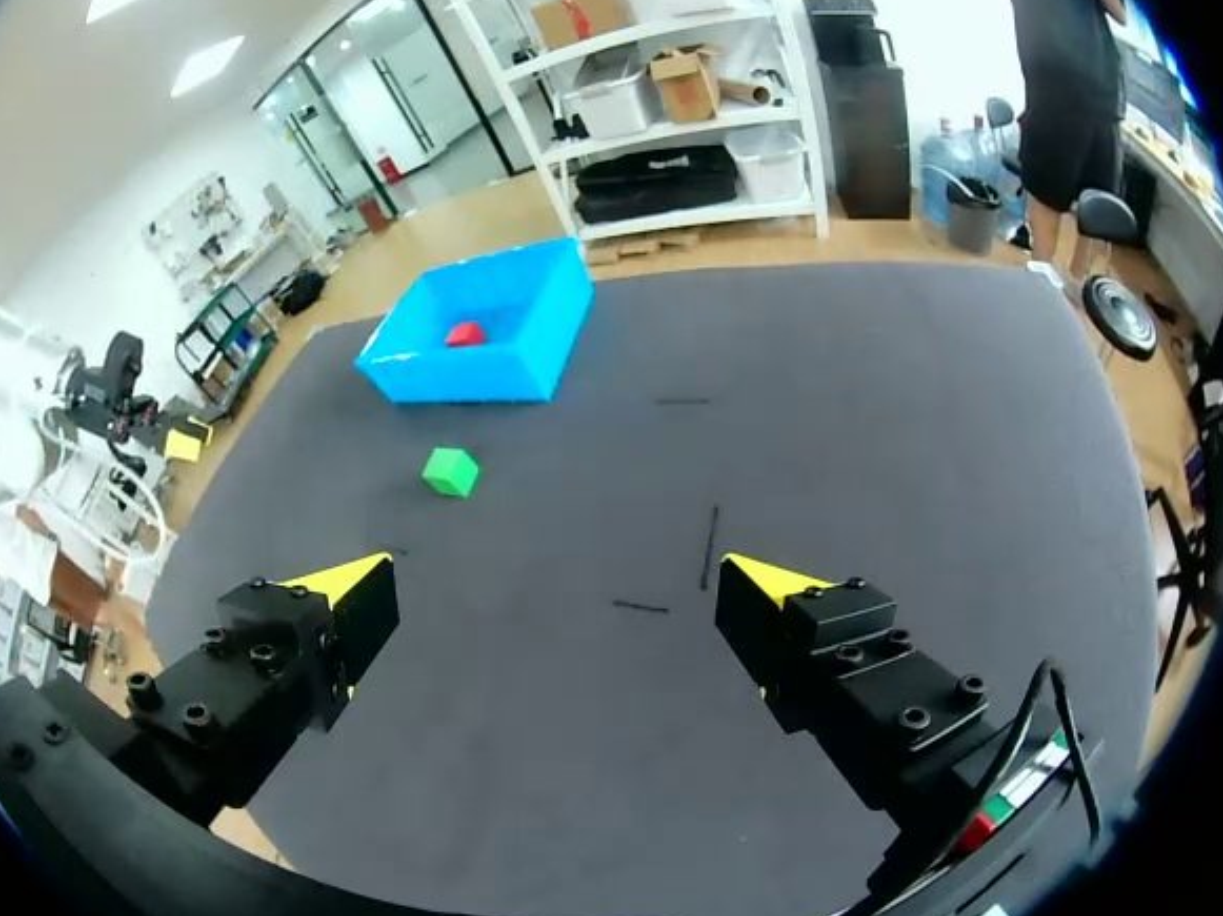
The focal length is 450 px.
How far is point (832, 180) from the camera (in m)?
1.593
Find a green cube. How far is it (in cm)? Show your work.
Pixel: (451, 470)
Edge pixels: (424, 466), (478, 477)
Apparent size = sqrt((478 - 424)^2 + (477 - 466)^2) = 55 px
Real size ≈ 4.7 cm
Depth = focal length * real size / apparent size = 450 * 4.7 / 55 = 38.5 cm
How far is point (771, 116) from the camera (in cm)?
122.2
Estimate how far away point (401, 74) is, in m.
2.859
